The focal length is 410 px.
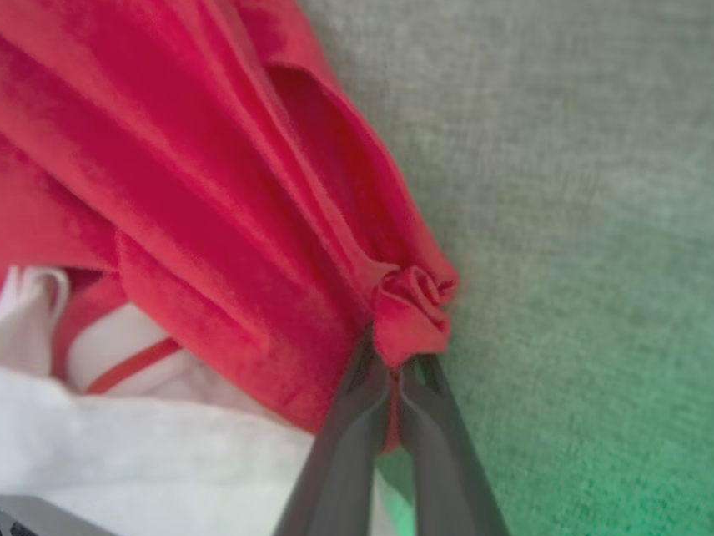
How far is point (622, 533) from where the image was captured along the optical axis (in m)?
0.073

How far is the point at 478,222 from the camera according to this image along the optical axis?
0.071 metres

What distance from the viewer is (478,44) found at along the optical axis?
65 mm

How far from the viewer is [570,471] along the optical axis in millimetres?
74

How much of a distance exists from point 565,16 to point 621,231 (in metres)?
0.035

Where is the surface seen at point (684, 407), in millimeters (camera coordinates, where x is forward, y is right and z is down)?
(65, 56, 24)

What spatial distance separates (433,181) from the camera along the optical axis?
0.072m

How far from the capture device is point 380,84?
2.82 inches

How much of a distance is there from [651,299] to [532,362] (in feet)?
0.073

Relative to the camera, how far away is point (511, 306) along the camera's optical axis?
72mm

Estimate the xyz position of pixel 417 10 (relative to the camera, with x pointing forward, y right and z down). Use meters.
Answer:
(0.068, 0.010, -0.043)

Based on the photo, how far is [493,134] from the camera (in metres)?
0.067

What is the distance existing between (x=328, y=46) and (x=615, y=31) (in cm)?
4.7

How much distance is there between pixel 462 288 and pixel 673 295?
0.034m

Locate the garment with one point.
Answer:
[406,310]
